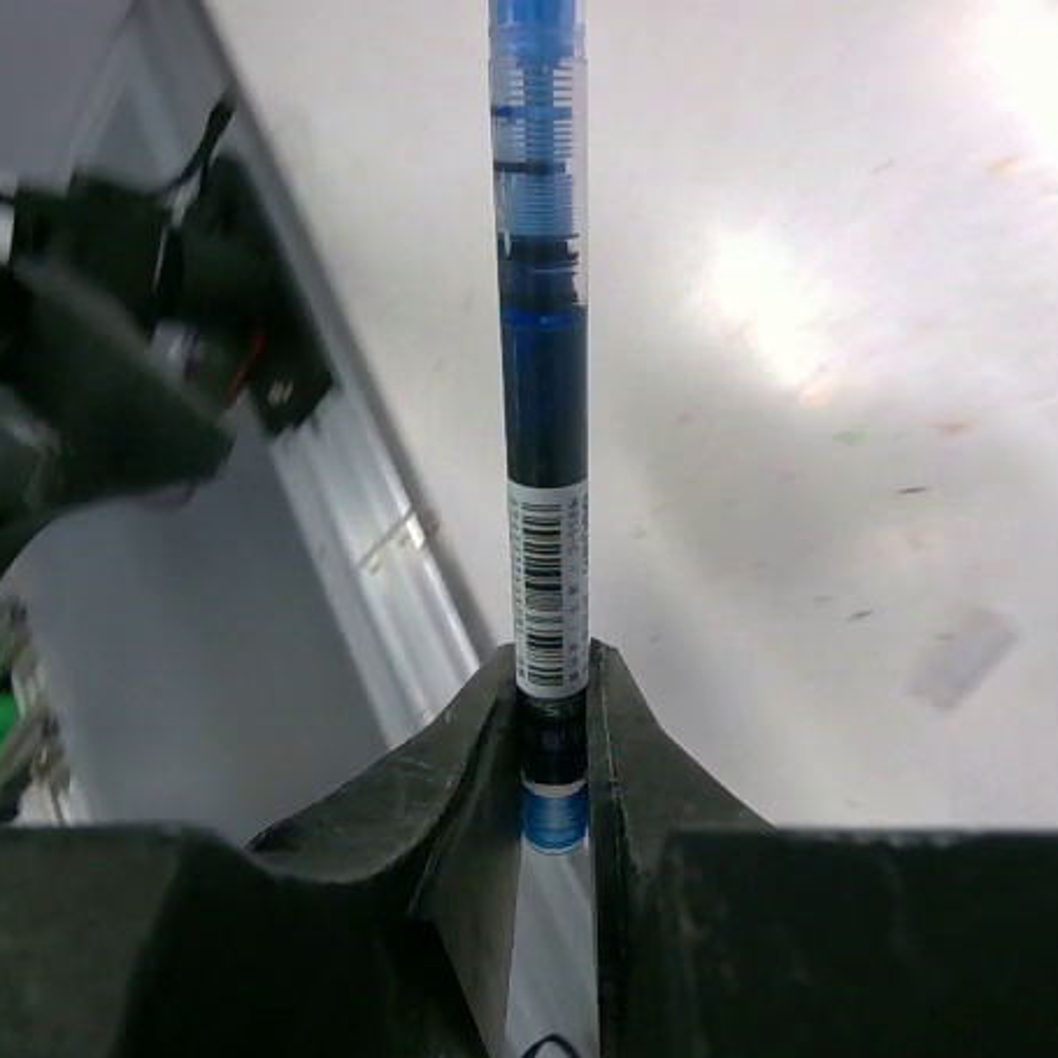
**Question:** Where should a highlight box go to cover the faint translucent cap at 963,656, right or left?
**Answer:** right

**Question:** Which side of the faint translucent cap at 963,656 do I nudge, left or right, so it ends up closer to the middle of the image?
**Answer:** right

